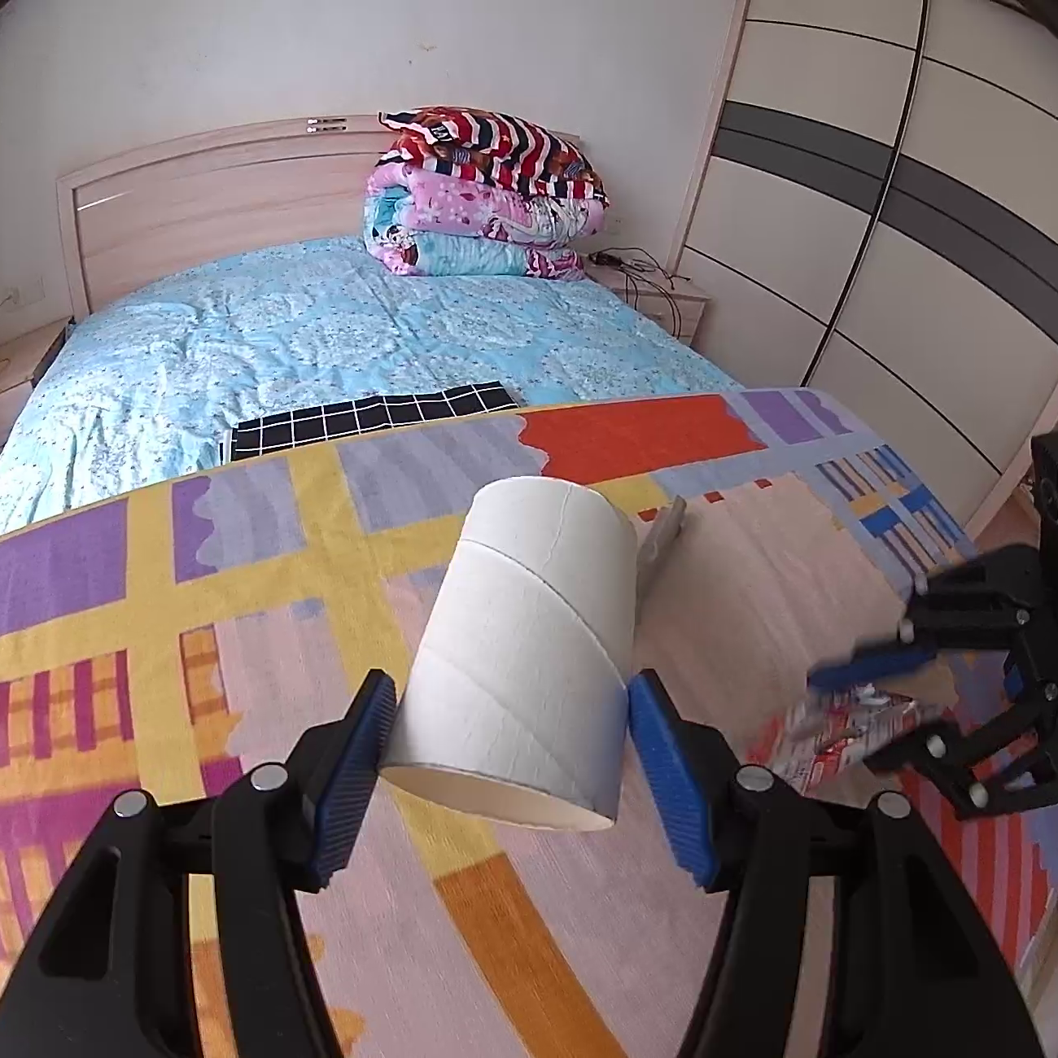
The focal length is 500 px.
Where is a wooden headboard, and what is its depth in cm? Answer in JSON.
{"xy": [315, 177], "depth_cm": 113.9}
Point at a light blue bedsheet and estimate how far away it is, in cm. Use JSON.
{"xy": [301, 325], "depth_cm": 89.3}
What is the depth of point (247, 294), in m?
1.02
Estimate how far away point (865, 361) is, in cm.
134.0
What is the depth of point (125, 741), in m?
0.13
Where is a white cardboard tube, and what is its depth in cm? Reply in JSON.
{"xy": [513, 710], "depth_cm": 9.9}
